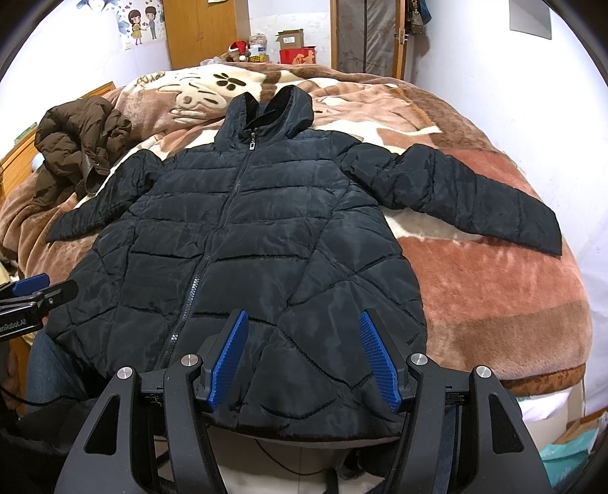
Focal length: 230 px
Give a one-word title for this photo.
Jacket
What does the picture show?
A black puffer jacket is spread out on a bed with a brown patterned blanket, with black and blue robot grippers in front of it.
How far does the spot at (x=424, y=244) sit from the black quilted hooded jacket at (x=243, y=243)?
around 25.6 cm
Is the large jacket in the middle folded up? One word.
No
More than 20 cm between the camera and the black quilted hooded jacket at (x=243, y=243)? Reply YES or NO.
YES
